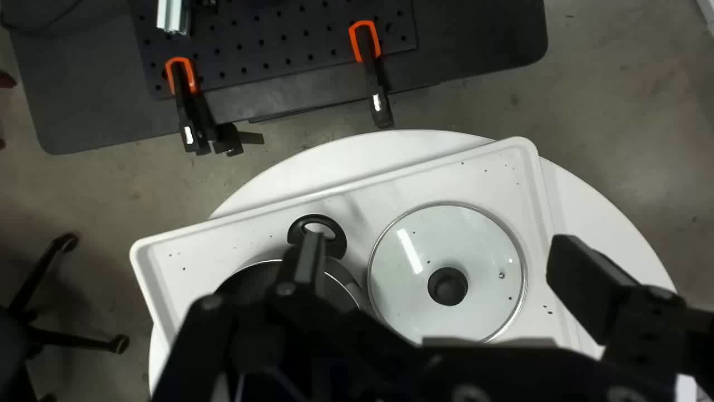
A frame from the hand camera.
How far back from the lens is pixel (x=601, y=161)?
1.27 metres
How far back from the lens is pixel (x=515, y=310)?
0.65 metres
How far back from the lens is pixel (x=247, y=328)?
0.11 metres
